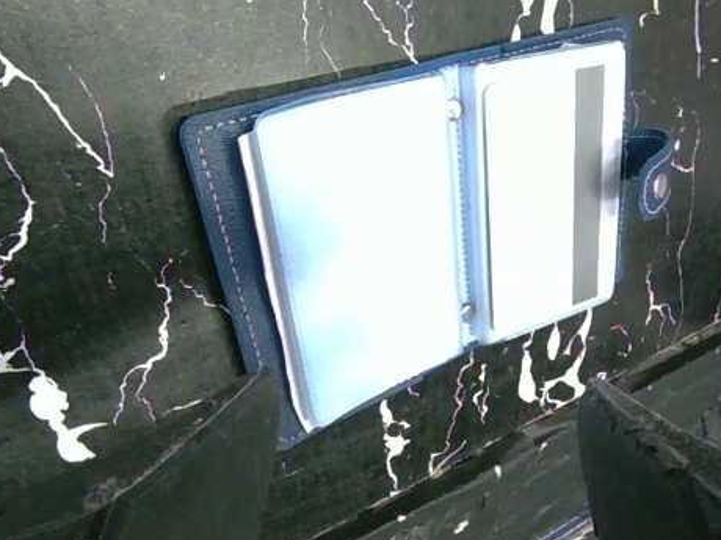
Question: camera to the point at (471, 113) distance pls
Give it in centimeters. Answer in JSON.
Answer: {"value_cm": 20.4}

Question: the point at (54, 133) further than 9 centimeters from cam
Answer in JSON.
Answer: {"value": true}

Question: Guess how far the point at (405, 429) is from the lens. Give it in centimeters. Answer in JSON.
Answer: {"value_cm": 24.7}

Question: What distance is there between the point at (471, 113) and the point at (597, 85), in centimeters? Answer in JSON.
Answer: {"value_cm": 4.9}

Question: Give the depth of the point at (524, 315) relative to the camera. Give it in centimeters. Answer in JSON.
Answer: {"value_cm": 23.8}

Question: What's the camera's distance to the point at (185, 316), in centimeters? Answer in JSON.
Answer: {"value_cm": 19.2}

